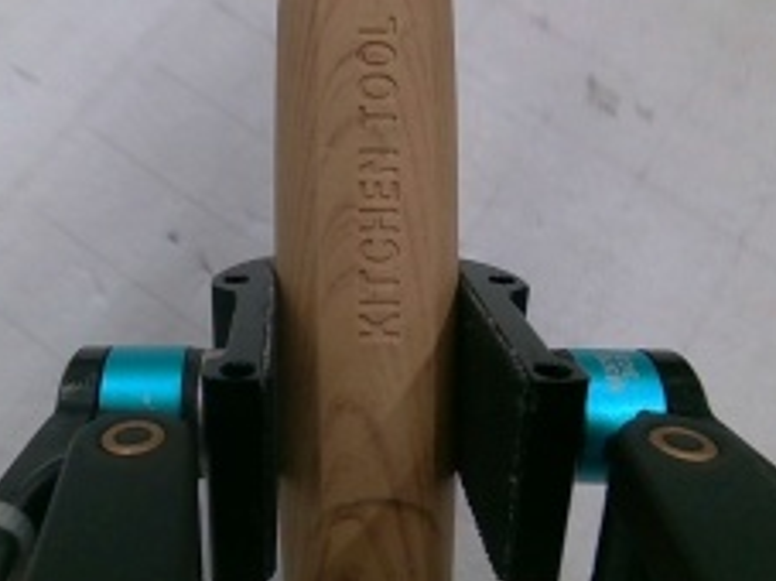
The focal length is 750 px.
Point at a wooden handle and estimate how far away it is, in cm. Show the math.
Location: (364, 76)
Opposite edges: (278, 249), (456, 249)
Size in pixels = 456 - 278 = 178 px
True size: about 2.0 cm
Distance from the camera = focal length * true size / size in pixels = 750 * 2.0 / 178 = 8.4 cm
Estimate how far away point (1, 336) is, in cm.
13.8
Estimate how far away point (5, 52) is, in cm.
15.3
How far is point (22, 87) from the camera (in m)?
0.151
